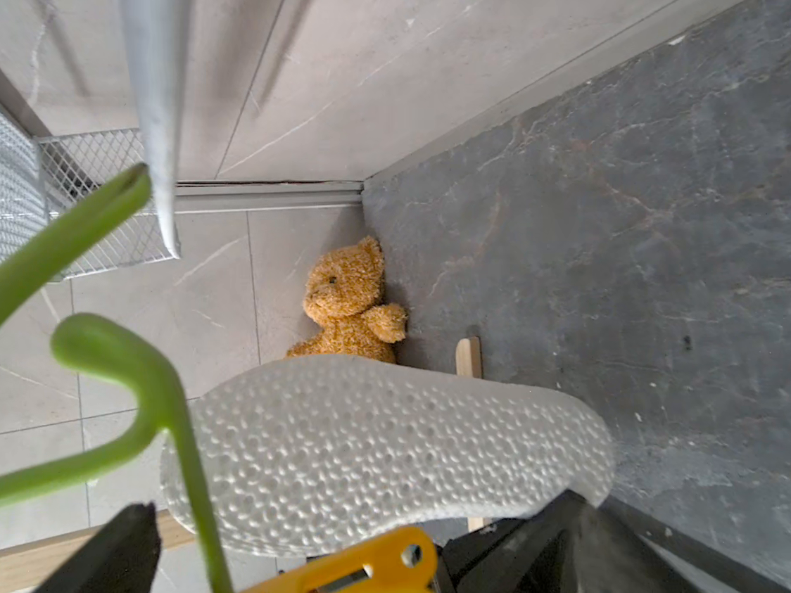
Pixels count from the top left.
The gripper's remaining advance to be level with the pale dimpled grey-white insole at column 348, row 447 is 9.1 centimetres.
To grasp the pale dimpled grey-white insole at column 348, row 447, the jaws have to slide left.
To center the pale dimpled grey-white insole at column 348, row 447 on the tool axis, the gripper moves 1.2 centimetres left and 7.6 centimetres down.
